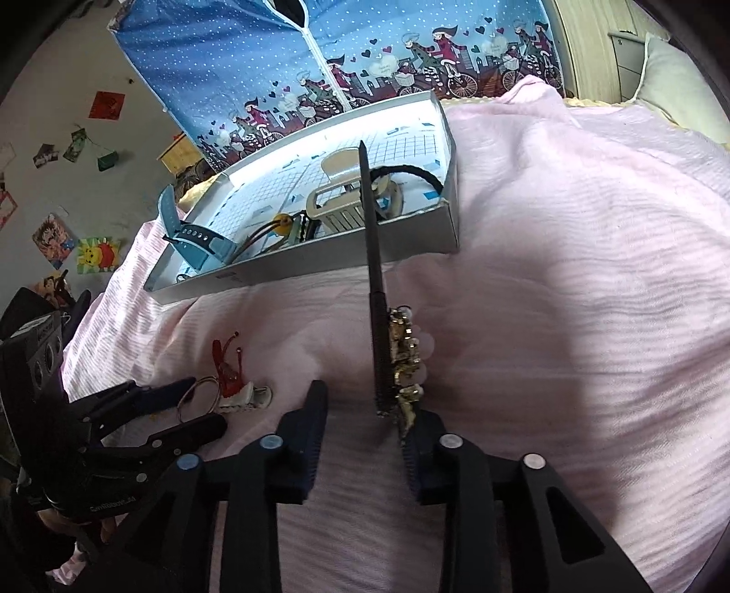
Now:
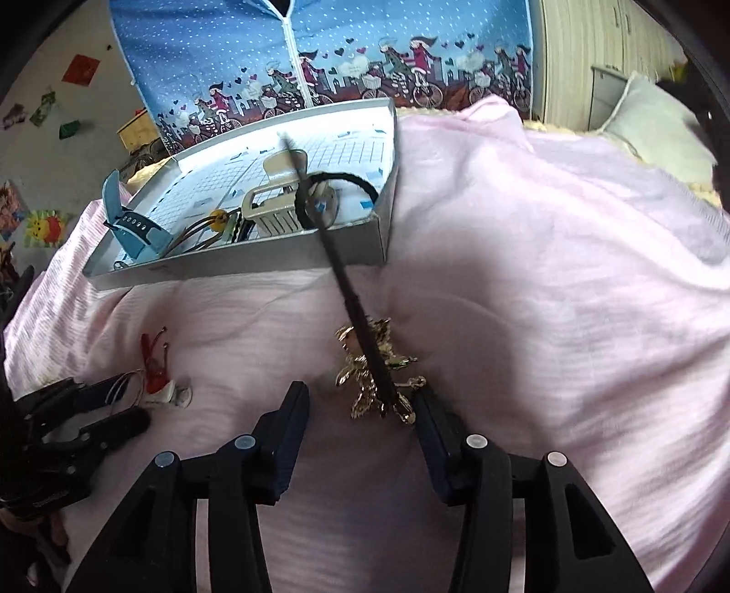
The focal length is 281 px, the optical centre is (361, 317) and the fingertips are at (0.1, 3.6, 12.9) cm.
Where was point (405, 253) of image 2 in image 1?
[476, 238]
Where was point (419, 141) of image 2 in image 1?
[469, 128]
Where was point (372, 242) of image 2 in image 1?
[444, 229]
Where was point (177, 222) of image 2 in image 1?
[238, 232]
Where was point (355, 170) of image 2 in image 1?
[413, 162]
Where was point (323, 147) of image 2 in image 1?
[375, 145]
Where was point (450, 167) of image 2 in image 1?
[505, 150]
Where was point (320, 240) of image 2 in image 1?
[391, 231]
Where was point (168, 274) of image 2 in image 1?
[235, 281]
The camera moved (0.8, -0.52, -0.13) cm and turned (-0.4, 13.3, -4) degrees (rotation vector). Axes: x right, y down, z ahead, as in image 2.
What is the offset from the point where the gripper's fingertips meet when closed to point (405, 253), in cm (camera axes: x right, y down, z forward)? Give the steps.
In image 1: (476, 238)
Lens distortion: small
Without the rotation = (476, 238) rotated by (0.4, -13.3, 4) degrees = (410, 247)
Shift in y = 247 - 253 = -6 px, too small to triangulate
Depth by eye ≈ 15.4 cm
Right of the camera = (x - centre x) * depth / focal length = (405 - 361) * 15.4 / 281 = 2.4 cm
Down from the camera = (y - centre y) * depth / focal length = (253 - 317) * 15.4 / 281 = -3.5 cm
Offset = (right, down, depth) - fingertips = (2.4, -3.5, 15.4) - (0.1, 3.6, 12.9) = (2.3, -7.1, 2.5) cm
Is that point where the fingertips would close? no
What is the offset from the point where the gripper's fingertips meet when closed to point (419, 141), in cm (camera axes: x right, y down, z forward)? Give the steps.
In image 1: (469, 128)
Lens distortion: too large to triangulate
Depth by eye ≈ 22.8 cm
Right of the camera ≈ 5.7 cm
Down from the camera ≈ -17.1 cm
Offset = (right, down, depth) - fingertips = (5.7, -17.1, 22.8) - (0.1, 3.6, 12.9) = (5.6, -20.7, 9.9) cm
Is that point where the fingertips would close? no
